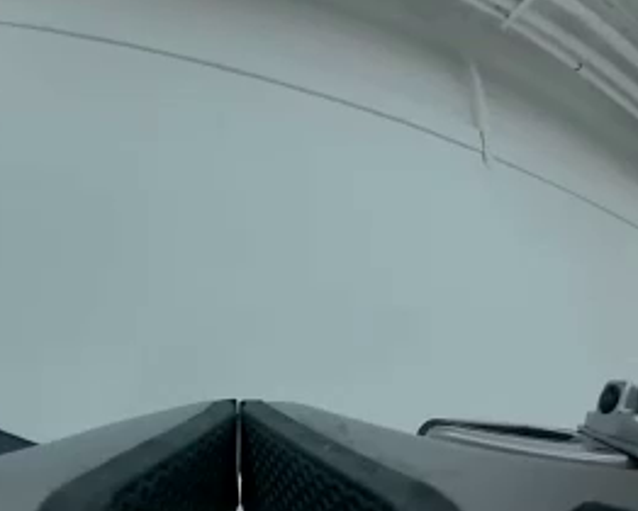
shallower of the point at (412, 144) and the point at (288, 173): The point at (288, 173)
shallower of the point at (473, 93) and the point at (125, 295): The point at (125, 295)
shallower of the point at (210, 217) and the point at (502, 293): The point at (210, 217)
